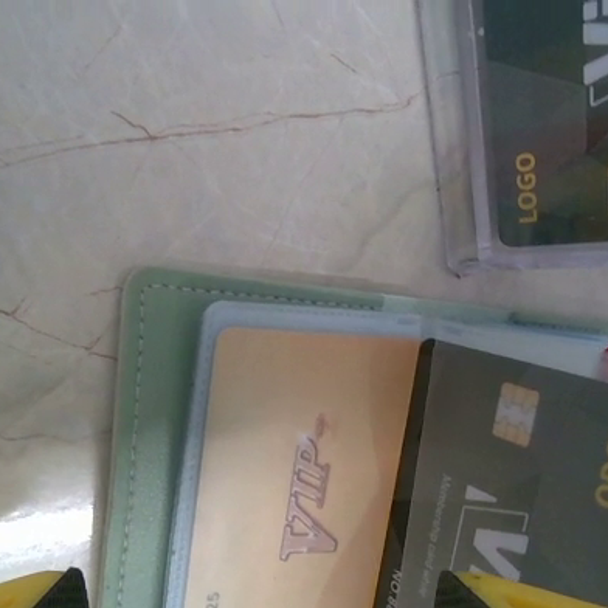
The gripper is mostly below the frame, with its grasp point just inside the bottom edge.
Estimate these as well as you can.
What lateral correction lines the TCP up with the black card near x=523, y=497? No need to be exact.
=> 5cm to the right
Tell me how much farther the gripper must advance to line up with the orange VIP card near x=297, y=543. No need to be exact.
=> 4cm
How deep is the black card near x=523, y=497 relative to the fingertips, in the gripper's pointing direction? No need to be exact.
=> 3cm
